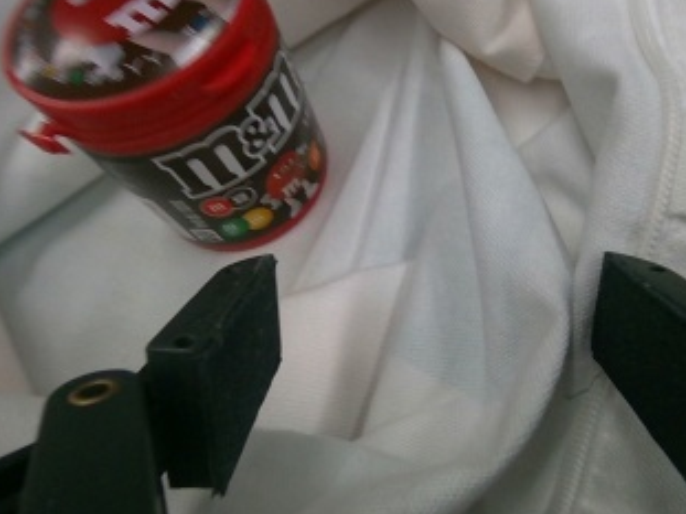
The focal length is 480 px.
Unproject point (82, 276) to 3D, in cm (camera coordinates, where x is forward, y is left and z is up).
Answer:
(17.9, 9.2, -0.7)

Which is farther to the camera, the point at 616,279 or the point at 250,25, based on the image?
the point at 250,25

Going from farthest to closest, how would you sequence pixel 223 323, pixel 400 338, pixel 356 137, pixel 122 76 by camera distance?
pixel 356 137, pixel 400 338, pixel 122 76, pixel 223 323

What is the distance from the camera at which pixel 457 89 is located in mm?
155

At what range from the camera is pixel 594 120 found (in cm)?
12.2

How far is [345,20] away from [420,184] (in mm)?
89

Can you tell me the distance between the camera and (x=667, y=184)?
8.9cm

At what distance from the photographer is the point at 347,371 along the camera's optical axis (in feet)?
0.452

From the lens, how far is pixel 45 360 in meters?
0.167

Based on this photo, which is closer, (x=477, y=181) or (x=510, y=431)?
(x=510, y=431)

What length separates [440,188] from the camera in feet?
0.520

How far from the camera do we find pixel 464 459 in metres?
0.091

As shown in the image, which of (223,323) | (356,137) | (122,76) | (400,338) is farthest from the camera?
(356,137)

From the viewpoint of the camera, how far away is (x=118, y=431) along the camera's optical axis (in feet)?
0.192

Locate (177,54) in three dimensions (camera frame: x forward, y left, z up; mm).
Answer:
(108, 36, 45)

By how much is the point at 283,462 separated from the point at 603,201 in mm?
92

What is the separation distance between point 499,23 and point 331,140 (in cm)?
7.0

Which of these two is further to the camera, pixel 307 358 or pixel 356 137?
pixel 356 137

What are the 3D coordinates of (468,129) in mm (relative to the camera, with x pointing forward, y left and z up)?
(140, -38, 38)

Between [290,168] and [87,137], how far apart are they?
0.055m

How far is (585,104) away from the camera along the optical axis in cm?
12.4

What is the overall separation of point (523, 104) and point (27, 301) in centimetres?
18.9

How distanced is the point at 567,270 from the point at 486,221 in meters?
0.028
